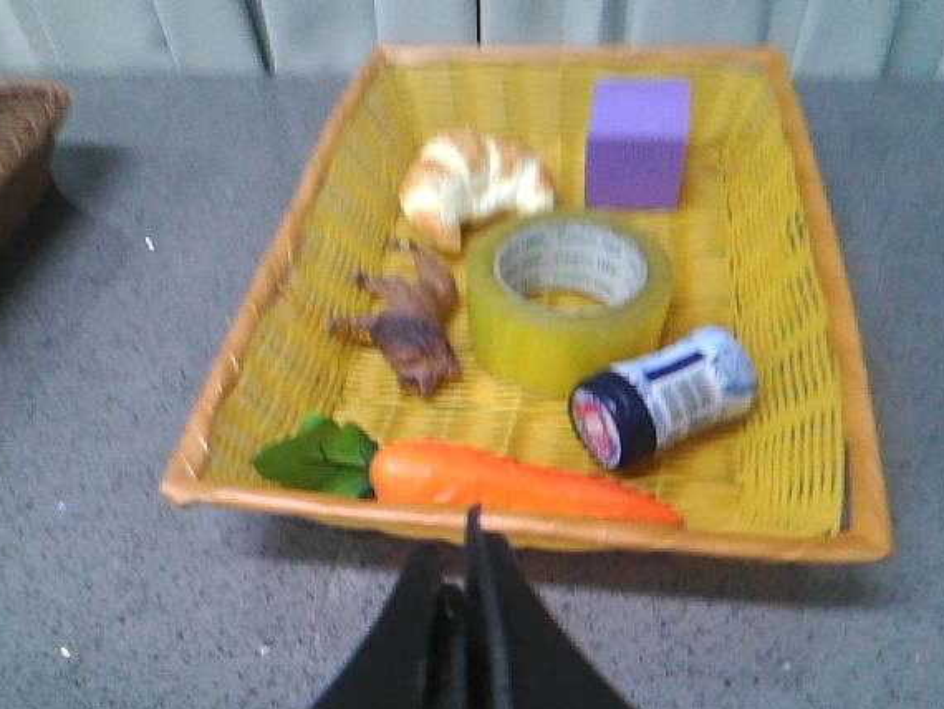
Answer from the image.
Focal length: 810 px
If the purple cube at pixel (640, 116) and the brown toy animal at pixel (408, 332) got mixed up and traded places, where would the brown toy animal sit relative to the purple cube at pixel (640, 116) afterward, left or right?

right

To slide the brown toy animal toward the purple cube at pixel (640, 116), which way should I push it, right or left, from the camera's view?

right

Measuring x from the photo's centre, increasing to the right, is the green leaf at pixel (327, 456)'s horizontal error negative or positive?

negative

After turning the picture upside down, would the green leaf end up nearer the bottom edge than the purple cube at pixel (640, 116)?

no

From the middle of the image, which direction, right or left, should a sideways sweep go so that it reaches the border having never met the green leaf?

right

Using the usual image convention with the origin at the top-left corner, which has a smaller row index: the green leaf or the purple cube at pixel (640, 116)?

the purple cube

